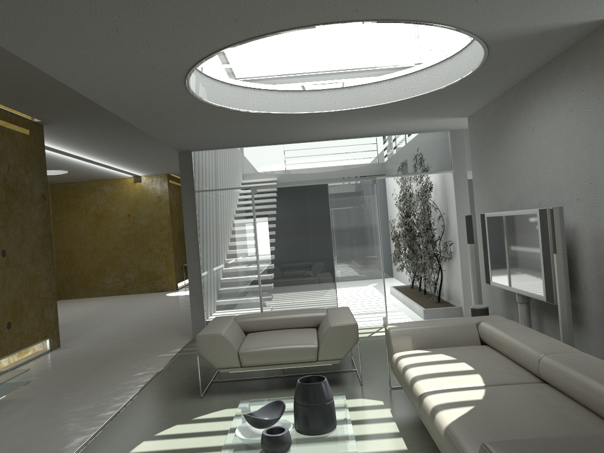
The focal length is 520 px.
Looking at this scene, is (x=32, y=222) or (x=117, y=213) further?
(x=117, y=213)

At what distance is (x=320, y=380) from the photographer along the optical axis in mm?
3367

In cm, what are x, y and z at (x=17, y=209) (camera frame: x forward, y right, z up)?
(690, -375, 23)

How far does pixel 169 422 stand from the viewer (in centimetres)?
418

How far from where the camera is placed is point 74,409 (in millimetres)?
4707

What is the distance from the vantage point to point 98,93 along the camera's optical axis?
4297 millimetres

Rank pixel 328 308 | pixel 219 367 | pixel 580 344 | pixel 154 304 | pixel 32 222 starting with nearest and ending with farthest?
pixel 580 344
pixel 219 367
pixel 328 308
pixel 32 222
pixel 154 304

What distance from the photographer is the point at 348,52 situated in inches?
181

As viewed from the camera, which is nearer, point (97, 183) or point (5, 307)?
point (5, 307)

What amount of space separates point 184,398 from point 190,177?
359cm

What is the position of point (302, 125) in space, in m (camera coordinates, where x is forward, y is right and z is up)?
(6.33, 0.00, 1.22)

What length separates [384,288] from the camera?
24.3 feet

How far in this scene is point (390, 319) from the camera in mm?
7829

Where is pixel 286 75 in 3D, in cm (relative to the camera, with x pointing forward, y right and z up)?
(513, -15, 148)

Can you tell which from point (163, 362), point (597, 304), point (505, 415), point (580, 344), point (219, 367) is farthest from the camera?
point (163, 362)

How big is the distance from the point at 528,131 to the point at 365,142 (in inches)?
112

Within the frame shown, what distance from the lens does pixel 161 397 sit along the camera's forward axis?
4.85 meters

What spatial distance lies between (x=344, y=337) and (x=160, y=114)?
2807mm

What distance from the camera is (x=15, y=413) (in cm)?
472

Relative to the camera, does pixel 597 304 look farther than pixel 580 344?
No

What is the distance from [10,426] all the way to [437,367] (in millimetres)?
3549

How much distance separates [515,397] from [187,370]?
3.85m

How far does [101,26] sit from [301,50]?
1.90 meters
